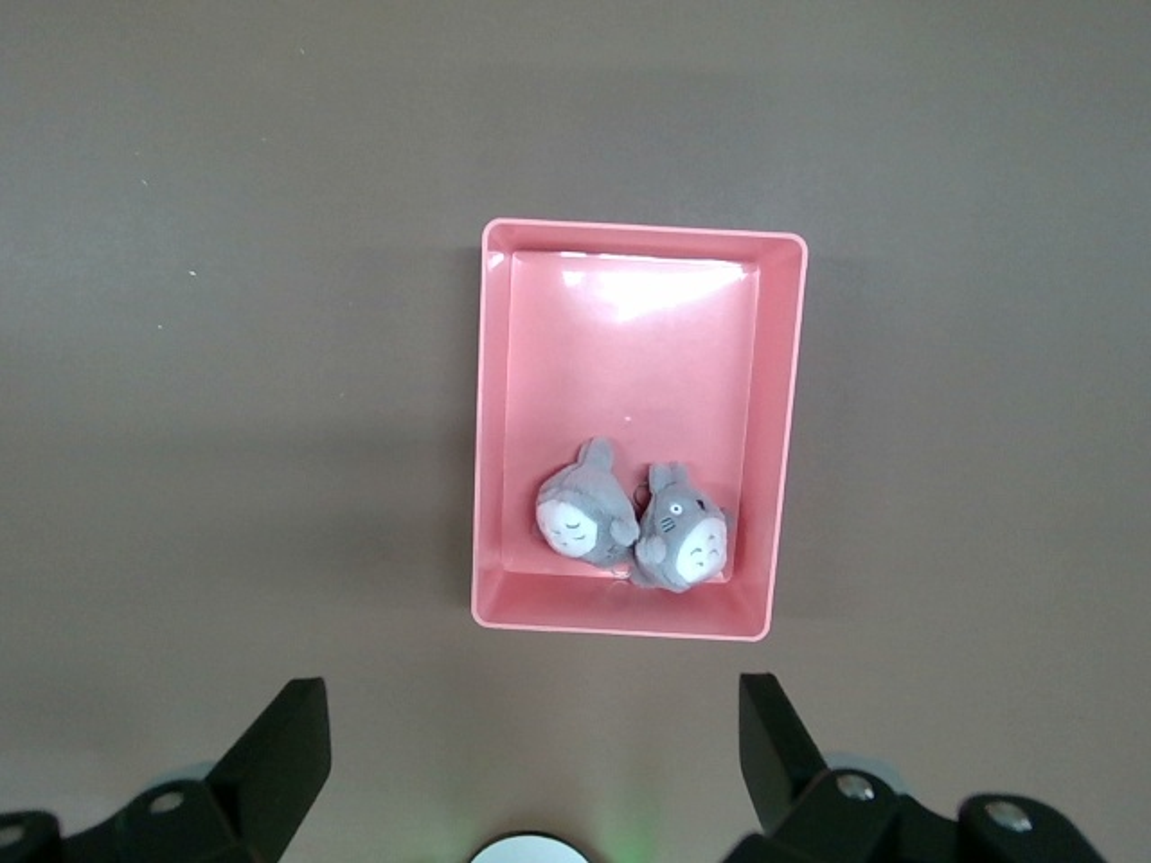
- Is the grey plush toy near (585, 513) or the pink bin near (650, 340) the larger object in real life?
= pink bin
- Judging by the image, which way, down or up, should the grey plush toy go to reach the pink bin near (650, 340)?
= up
